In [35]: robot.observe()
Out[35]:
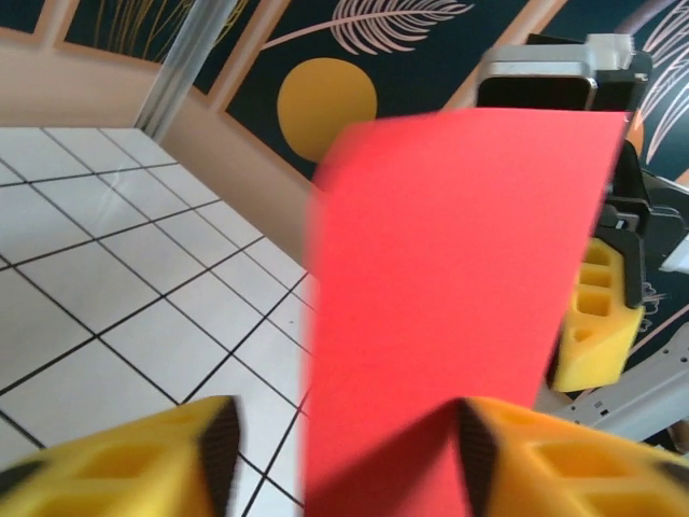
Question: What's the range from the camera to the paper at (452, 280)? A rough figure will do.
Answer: 90 mm

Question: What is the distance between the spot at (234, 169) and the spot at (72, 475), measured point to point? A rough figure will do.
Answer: 785 mm

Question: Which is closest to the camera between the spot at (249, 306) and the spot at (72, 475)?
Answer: the spot at (72, 475)

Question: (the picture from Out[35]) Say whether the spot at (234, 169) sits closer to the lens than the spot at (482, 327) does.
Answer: nope

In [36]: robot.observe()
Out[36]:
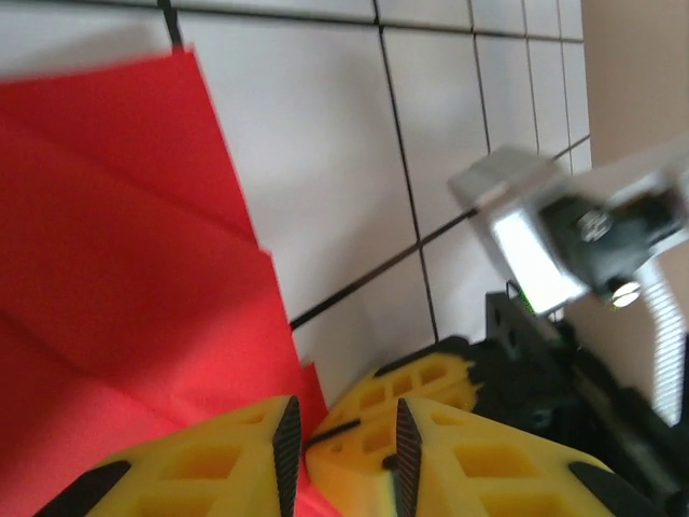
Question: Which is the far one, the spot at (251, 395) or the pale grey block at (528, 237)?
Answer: the spot at (251, 395)

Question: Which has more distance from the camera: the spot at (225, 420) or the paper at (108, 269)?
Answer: the paper at (108, 269)

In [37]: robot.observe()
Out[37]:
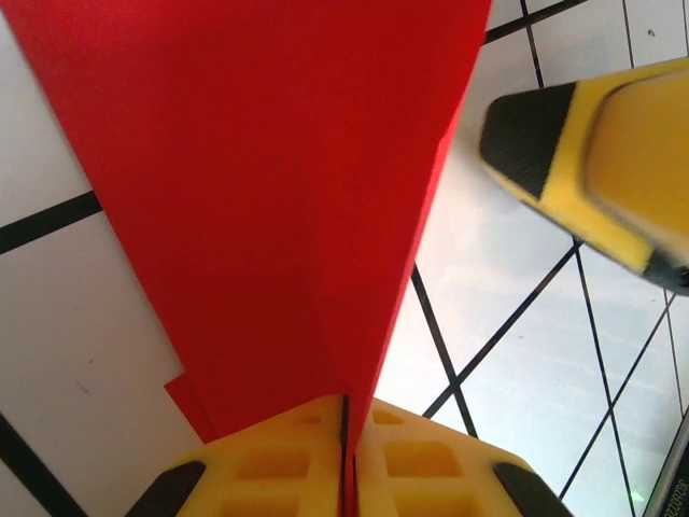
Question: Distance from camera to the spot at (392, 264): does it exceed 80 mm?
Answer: yep

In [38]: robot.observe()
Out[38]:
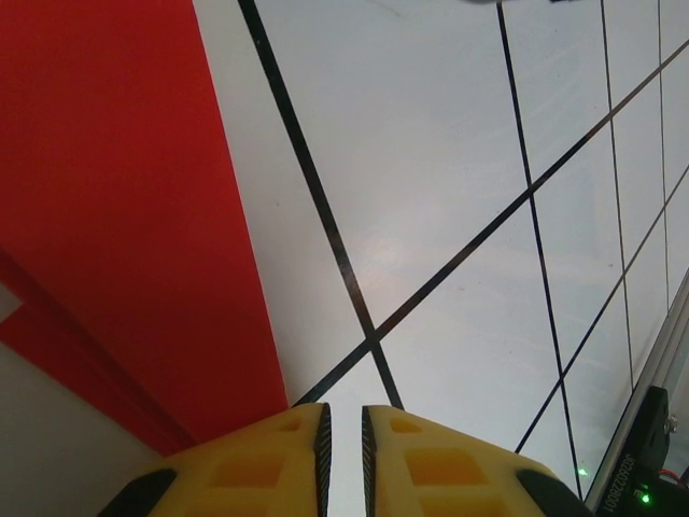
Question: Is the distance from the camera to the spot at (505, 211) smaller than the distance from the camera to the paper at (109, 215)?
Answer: nope

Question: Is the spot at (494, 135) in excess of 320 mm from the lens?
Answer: nope

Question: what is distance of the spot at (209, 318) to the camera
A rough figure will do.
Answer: 83 mm

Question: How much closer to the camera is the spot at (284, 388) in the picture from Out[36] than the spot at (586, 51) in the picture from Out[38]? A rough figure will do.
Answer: 56 mm

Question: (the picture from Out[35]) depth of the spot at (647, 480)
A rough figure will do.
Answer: 58 mm

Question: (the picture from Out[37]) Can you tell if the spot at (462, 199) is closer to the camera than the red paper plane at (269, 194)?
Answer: nope

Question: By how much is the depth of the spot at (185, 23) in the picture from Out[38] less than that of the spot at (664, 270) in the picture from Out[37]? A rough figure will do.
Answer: 46 mm

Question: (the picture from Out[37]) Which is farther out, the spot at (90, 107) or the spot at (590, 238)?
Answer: the spot at (590, 238)

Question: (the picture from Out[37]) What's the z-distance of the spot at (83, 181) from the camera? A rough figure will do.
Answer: 78 mm

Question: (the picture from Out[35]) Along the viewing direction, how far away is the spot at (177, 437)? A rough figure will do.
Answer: 71 mm

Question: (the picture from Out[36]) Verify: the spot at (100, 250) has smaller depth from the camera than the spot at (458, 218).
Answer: yep

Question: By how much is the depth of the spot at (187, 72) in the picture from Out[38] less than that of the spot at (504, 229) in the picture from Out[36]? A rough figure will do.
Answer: 32 mm

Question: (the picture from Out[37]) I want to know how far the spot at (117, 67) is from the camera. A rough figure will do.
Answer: 78 mm

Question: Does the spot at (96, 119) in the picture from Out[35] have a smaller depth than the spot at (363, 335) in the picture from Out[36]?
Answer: nope

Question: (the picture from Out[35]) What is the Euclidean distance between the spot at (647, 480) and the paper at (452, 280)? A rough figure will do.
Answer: 45 mm

